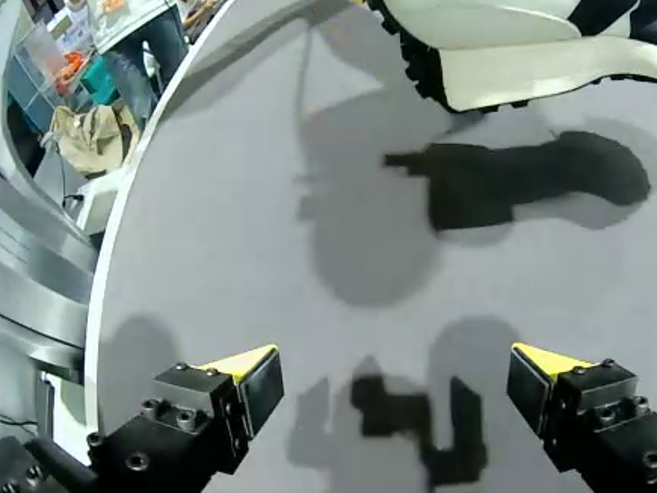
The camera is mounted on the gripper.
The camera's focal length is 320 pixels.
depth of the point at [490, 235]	22.9 centimetres
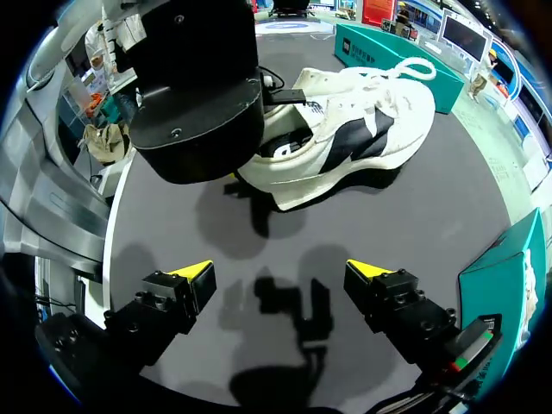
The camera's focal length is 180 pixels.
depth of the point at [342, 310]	18.2 centimetres
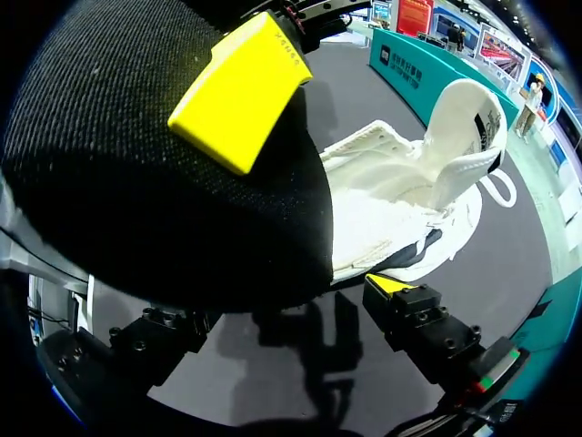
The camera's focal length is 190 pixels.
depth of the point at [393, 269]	15.1 centimetres
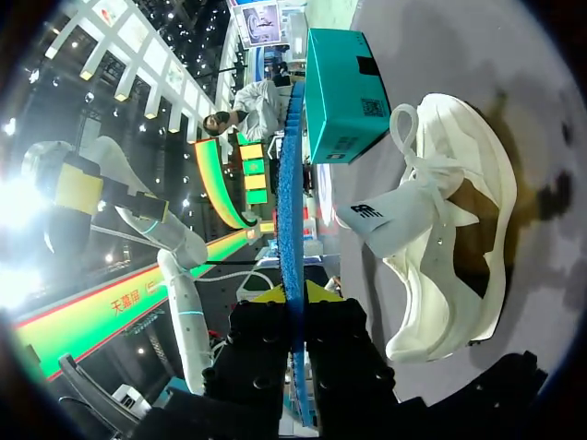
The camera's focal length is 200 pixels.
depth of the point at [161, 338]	408.5 centimetres
